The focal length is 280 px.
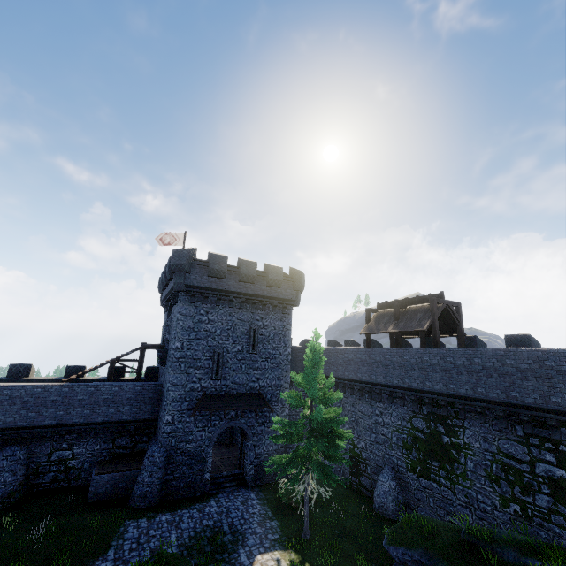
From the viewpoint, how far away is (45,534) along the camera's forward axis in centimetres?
1395

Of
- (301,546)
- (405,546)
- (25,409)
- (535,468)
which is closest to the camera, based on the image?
(405,546)

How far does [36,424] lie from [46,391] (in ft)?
6.65

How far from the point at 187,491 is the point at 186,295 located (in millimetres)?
13234

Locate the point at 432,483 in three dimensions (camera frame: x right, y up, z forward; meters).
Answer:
(8.84, -11.81, 16.69)

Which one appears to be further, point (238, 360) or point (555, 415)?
point (238, 360)

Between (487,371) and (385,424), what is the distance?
857 centimetres

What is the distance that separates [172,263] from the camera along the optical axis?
21.4 meters

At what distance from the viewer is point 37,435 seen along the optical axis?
1888 cm

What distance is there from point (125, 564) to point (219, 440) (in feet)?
52.6

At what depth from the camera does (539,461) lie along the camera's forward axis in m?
12.7

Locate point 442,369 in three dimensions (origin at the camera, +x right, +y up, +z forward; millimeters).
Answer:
(9422, -5089, 16703)

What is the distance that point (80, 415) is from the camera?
778 inches

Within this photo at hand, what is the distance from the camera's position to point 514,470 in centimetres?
1345

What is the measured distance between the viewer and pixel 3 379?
21.1m

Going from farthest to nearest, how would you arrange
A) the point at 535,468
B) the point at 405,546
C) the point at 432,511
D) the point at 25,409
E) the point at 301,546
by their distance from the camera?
the point at 25,409, the point at 432,511, the point at 301,546, the point at 535,468, the point at 405,546

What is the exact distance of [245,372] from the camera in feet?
74.4

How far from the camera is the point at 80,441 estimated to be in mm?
19688

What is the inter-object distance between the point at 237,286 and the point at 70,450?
16.1 m

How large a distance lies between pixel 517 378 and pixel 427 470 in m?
8.05

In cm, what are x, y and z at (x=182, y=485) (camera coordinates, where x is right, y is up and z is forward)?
(-667, -1348, 1880)

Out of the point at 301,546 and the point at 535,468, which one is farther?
the point at 301,546
